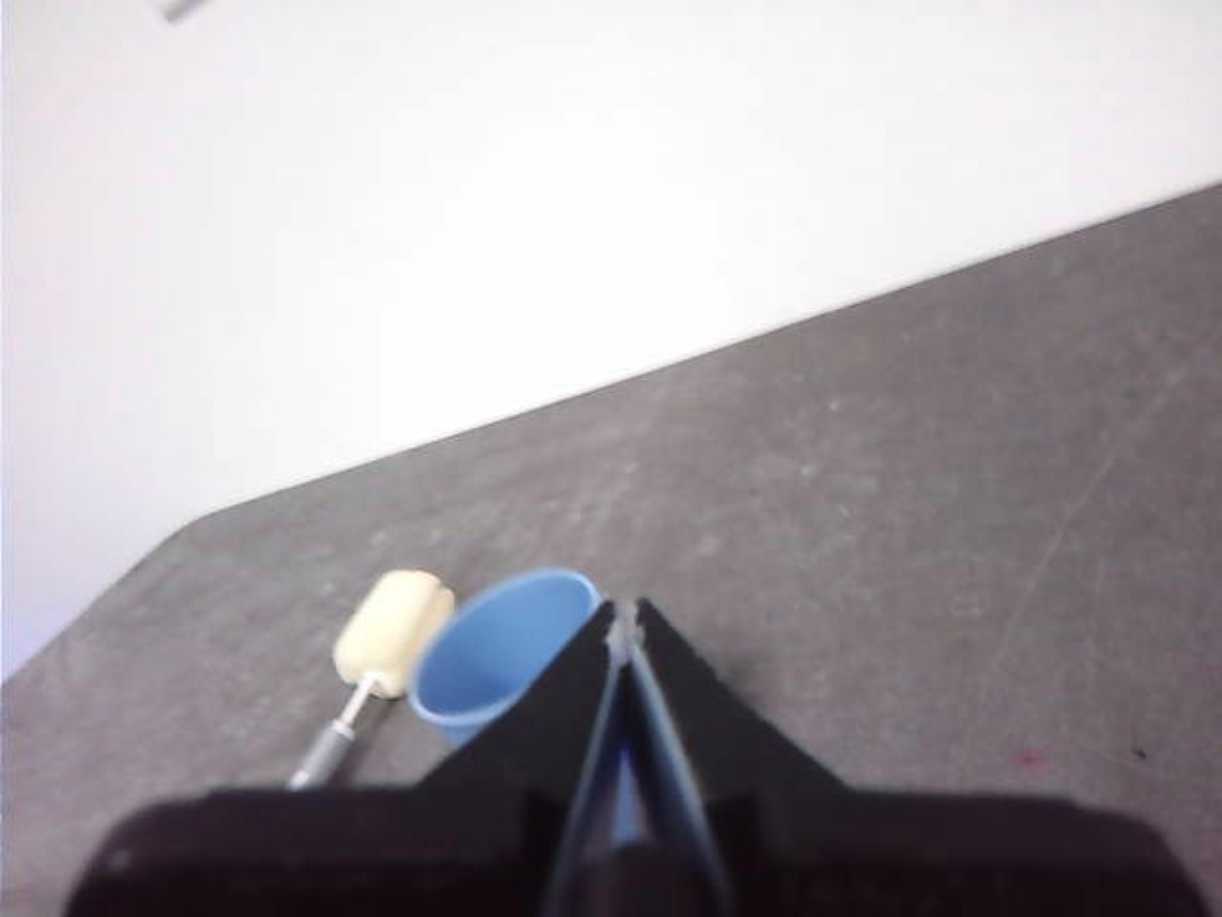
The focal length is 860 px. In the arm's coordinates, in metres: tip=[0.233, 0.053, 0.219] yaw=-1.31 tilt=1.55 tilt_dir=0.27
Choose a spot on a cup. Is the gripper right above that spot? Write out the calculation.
Cup: at (501, 650)
Going straight down, the gripper lands: below the image
Error right in the image: about -0.102 m
Error up in the image: about 0.197 m
Image right, in the arm's axes = (cos(yaw), sin(yaw)) = (cos(-1.31), sin(-1.31)) = (0.258, -0.966)
Image up, in the arm's axes = (-sin(yaw), cos(yaw)) = (0.966, 0.258)
Move = error right * image right + error up * image up = -0.102 * (0.258, -0.966) + 0.197 * (0.966, 0.258) = (0.164, 0.149) m
Goal = tip + move = (0.233, 0.053) + (0.164, 0.149) = (0.397, 0.202) m
Distance to move = sqrt(0.164^2 + 0.149^2) = 0.222 m
Lined up (within 0.02 m)? 0.222 >= 0.02, so no
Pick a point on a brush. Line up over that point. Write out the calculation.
Brush: at (377, 658)
Going straight down, the gripper lands: below the image
Error right in the image: about -0.224 m
Error up in the image: about 0.320 m
Image right, in the arm's axes = (cos(yaw), sin(yaw)) = (cos(-1.31), sin(-1.31)) = (0.258, -0.966)
Image up, in the arm's axes = (-sin(yaw), cos(yaw)) = (0.966, 0.258)
Move = error right * image right + error up * image up = -0.224 * (0.258, -0.966) + 0.320 * (0.966, 0.258) = (0.251, 0.299) m
Goal = tip + move = (0.233, 0.053) + (0.251, 0.299) = (0.484, 0.352) m
Distance to move = sqrt(0.251^2 + 0.299^2) = 0.390 m
Lined up to begin with (within 0.02 m)? 0.390 >= 0.02, so no
